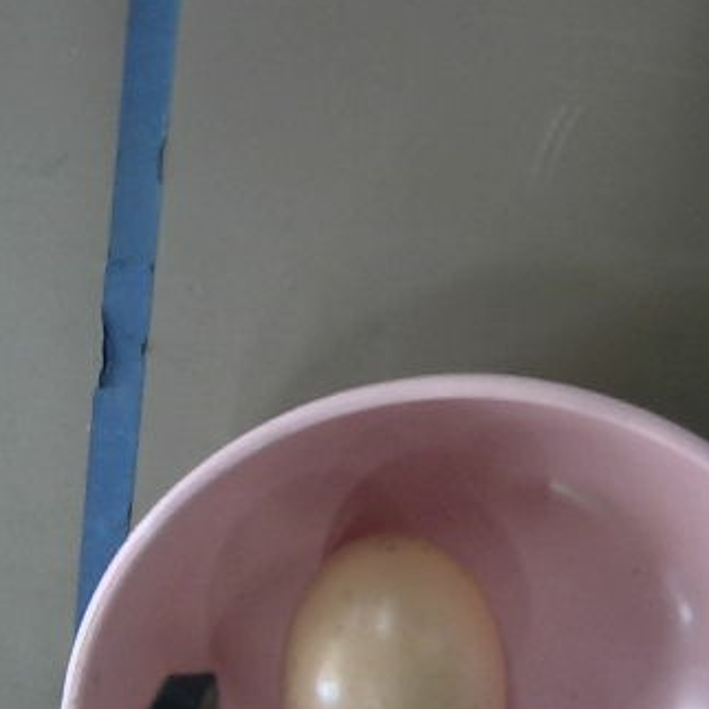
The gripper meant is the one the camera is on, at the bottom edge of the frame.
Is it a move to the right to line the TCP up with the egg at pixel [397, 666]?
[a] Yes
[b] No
[b]
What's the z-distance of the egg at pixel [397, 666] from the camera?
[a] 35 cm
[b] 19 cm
[b]
